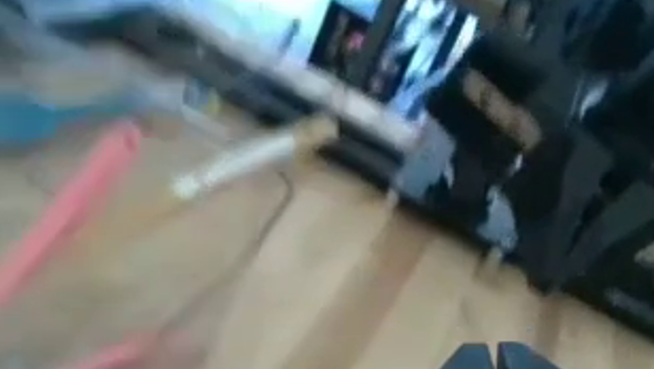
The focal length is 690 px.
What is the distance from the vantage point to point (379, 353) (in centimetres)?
44.6

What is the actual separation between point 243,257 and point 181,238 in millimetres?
42

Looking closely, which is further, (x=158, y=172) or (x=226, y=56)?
(x=226, y=56)

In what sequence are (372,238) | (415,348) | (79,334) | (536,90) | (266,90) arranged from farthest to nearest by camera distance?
(266,90) → (372,238) → (415,348) → (79,334) → (536,90)

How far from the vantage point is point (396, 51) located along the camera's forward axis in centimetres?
251.5

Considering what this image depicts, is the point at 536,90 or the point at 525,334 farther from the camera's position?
the point at 525,334

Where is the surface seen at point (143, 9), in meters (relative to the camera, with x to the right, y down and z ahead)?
(-0.174, -0.168, 0.726)

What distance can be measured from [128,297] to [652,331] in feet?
1.464

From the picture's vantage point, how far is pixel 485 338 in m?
0.500

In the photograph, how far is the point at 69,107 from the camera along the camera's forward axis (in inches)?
22.16

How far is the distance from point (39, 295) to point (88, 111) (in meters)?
0.211

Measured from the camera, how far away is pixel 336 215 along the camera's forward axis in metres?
0.572

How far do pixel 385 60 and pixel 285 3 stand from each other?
50.57 inches

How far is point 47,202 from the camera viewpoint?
0.461m

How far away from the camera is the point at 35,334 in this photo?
370 millimetres

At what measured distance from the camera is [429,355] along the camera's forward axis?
0.461 metres

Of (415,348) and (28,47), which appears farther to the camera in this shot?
(28,47)

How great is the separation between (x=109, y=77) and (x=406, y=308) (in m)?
0.325

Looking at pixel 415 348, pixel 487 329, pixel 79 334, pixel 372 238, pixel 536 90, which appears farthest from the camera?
pixel 372 238

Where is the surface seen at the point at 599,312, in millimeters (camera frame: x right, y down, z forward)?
(249, 117, 592)

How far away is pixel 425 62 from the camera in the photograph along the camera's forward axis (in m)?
2.736

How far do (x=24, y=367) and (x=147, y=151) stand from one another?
0.759 feet

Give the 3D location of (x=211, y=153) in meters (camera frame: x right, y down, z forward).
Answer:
(-0.090, -0.023, 0.582)
